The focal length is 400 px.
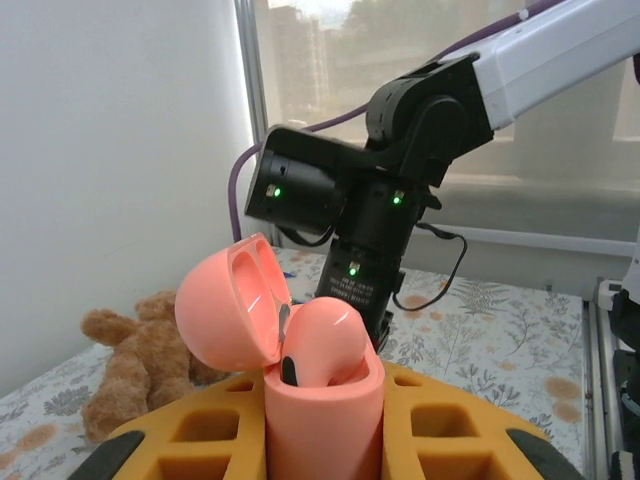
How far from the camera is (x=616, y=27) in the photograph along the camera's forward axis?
25.7 centimetres

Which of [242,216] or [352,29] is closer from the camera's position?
[352,29]

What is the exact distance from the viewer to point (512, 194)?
785 mm

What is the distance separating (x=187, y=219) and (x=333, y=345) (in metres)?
0.845

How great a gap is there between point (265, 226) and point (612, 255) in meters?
0.767

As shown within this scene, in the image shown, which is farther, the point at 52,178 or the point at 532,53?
the point at 52,178

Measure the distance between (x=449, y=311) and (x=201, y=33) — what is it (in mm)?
748

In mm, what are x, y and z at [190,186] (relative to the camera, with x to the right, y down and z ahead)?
(-272, -117, 856)

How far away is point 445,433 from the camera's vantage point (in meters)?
0.071

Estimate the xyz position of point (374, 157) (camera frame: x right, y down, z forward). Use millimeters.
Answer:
(39, -55, 260)

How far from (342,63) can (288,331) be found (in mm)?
892

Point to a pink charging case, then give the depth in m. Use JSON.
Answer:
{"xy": [322, 420], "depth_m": 0.060}

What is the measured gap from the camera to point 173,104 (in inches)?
31.23

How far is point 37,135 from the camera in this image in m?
0.599

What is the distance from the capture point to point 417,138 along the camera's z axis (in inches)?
9.55

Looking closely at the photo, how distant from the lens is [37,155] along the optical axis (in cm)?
60.2

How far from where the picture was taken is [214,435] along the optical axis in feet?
0.233
